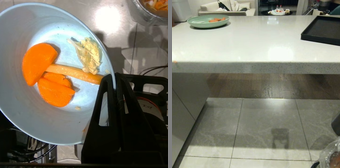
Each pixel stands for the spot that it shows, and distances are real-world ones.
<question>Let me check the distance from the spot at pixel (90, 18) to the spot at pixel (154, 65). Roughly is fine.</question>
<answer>They're about 375 millimeters apart.</answer>
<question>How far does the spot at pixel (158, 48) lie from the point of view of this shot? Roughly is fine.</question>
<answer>Somewhere near 651 millimeters.</answer>
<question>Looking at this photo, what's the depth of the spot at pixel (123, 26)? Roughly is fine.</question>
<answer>Approximately 665 millimeters.</answer>
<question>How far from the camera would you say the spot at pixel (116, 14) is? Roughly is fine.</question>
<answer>It's 657 millimeters away.</answer>
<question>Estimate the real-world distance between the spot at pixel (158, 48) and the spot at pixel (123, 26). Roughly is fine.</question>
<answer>Close to 188 millimeters.</answer>
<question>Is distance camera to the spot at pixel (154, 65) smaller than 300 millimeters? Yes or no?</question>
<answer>No</answer>
